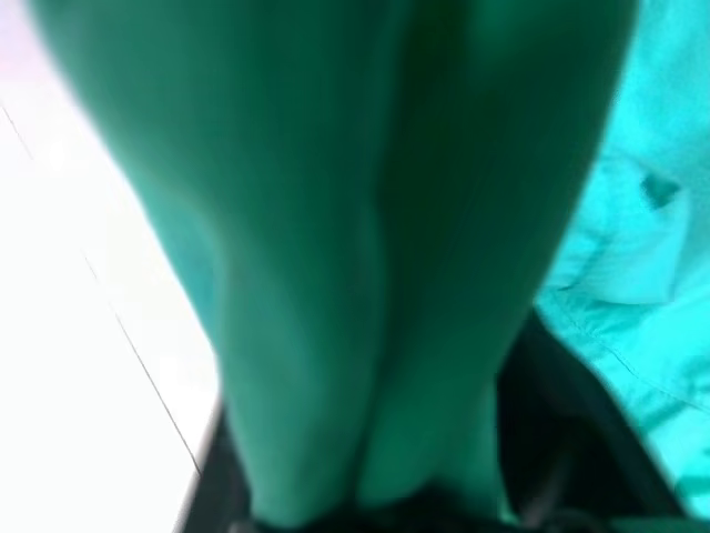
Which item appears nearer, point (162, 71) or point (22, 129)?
point (162, 71)

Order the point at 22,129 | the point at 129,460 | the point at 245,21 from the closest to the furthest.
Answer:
the point at 245,21 → the point at 129,460 → the point at 22,129

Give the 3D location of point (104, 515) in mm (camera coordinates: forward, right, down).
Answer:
(279, -157, 160)

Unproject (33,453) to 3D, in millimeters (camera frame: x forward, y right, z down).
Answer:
(303, -220, 130)

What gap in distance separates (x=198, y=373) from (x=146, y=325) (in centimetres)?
4.9

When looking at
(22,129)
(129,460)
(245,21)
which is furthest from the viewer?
(22,129)

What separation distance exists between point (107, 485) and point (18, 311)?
0.143 m

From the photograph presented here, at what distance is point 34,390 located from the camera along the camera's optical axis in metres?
0.308

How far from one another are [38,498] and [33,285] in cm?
14.6

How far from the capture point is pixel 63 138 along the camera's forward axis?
0.321m

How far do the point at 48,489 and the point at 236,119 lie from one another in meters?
0.353

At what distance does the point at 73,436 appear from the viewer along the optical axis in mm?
293

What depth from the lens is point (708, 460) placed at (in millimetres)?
144

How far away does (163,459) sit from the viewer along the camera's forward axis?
0.269 m

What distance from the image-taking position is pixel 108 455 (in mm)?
283

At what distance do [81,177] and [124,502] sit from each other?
0.220 m

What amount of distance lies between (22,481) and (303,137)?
373 millimetres

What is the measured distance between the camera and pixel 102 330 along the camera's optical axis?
29.3 centimetres

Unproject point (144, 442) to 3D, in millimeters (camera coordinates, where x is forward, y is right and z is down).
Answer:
(274, -129, 111)

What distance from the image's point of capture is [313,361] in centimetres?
5.8

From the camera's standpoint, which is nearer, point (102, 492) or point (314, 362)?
point (314, 362)

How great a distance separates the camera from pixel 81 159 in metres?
0.313
